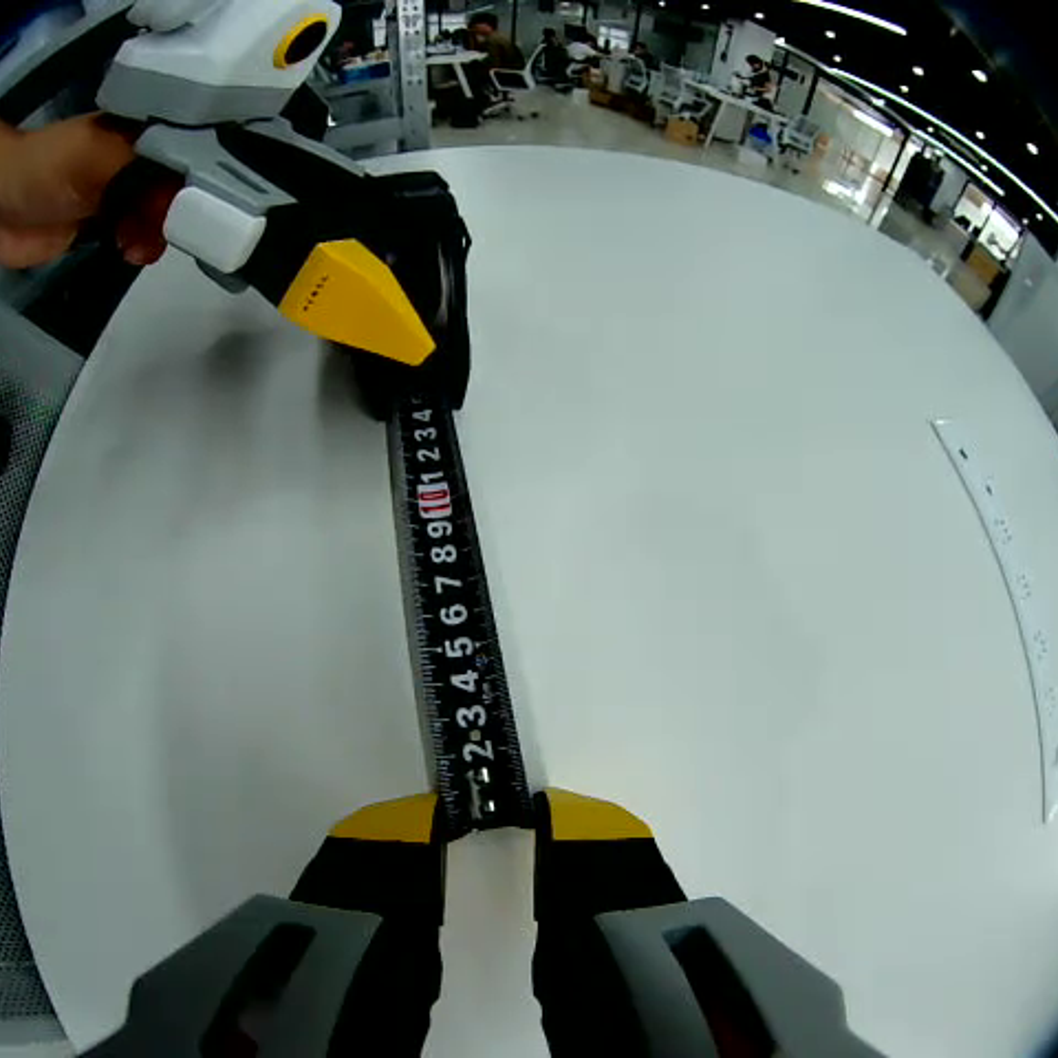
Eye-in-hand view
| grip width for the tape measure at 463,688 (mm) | 22 |
